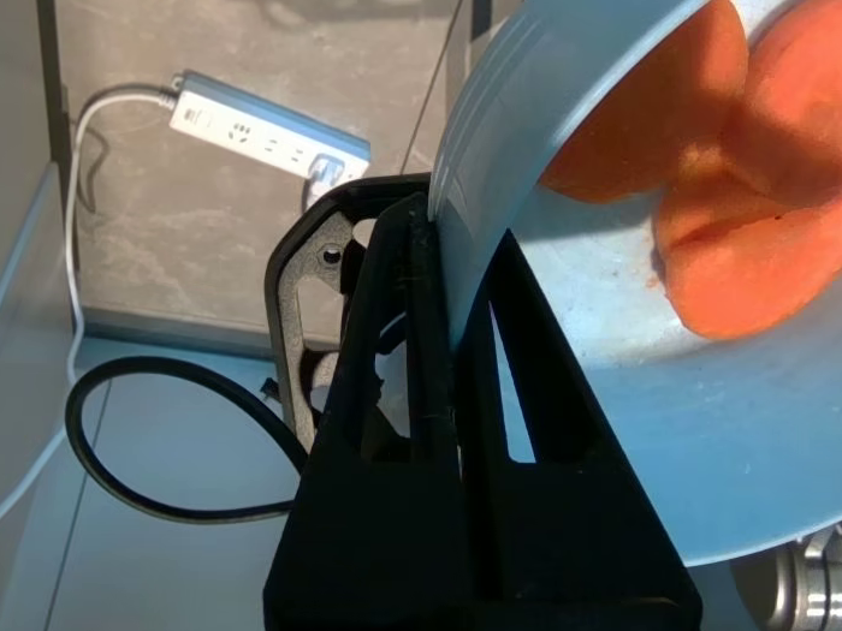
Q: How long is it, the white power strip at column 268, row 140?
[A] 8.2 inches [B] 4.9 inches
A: A
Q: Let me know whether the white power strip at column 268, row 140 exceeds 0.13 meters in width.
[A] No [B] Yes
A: A
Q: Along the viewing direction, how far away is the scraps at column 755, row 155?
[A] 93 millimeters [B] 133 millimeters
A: B
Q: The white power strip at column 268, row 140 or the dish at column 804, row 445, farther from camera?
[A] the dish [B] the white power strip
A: B
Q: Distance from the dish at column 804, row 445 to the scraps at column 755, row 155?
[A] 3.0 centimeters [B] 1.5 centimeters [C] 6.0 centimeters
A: C
